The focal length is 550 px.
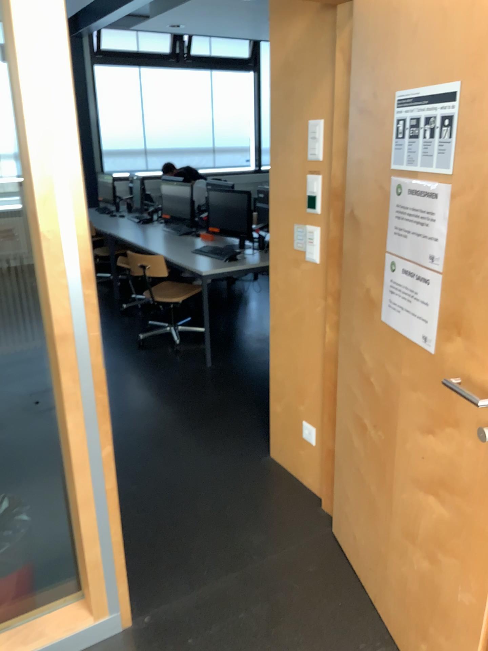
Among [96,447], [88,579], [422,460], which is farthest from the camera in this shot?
[88,579]

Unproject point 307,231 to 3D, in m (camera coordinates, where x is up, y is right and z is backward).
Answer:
(0.37, 0.27, -2.30)

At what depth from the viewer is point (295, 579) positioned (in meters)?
2.05

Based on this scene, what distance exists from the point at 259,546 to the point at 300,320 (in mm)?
952

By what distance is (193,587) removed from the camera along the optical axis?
203cm

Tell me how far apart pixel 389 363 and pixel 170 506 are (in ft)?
4.45

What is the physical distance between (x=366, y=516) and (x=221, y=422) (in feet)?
4.77

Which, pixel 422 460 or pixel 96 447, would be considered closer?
pixel 422 460

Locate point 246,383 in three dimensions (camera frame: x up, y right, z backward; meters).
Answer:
(-0.45, 0.02, -3.74)

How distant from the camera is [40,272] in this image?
4.70 feet

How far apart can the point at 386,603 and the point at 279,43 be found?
2.09 m

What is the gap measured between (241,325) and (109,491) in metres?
3.16

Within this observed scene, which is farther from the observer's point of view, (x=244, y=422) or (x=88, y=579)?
(x=244, y=422)

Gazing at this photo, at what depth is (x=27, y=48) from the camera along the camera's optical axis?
1.28 metres

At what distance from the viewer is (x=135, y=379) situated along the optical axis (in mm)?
3836

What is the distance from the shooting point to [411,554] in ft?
5.19

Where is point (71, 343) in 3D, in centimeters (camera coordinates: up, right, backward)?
(-7, -47, -151)

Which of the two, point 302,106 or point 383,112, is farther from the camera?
point 302,106

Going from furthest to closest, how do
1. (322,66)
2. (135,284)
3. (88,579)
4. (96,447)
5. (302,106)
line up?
(135,284)
(302,106)
(322,66)
(88,579)
(96,447)

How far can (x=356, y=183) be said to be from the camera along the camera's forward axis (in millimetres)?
1746

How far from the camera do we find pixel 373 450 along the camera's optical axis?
5.84ft

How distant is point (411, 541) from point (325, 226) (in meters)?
1.13

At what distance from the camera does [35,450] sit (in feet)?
9.79
